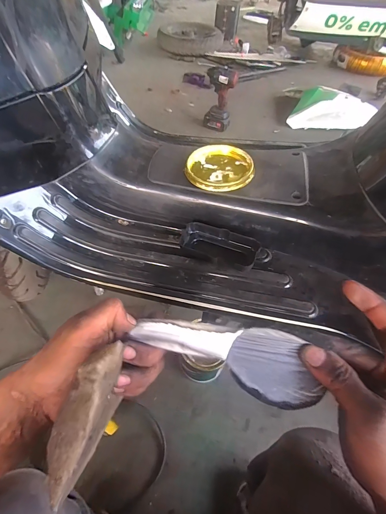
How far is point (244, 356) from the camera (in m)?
0.202
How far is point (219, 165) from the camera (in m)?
0.398
